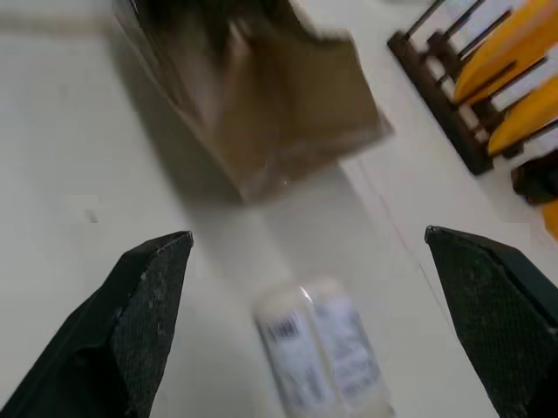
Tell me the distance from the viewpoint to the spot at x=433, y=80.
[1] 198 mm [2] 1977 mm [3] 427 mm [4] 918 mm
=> 3
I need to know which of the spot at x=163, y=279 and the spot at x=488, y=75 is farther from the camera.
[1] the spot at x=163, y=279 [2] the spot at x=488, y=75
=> 2
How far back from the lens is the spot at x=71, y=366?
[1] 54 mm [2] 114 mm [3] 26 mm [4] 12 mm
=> 1
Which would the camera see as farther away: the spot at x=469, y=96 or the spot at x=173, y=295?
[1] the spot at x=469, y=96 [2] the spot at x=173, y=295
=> 1
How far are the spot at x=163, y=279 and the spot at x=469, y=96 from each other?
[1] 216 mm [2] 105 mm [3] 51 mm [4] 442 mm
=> 4
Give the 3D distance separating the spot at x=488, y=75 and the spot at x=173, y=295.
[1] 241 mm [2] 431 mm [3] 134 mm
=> 2
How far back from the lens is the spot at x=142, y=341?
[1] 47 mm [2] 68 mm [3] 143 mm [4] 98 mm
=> 2
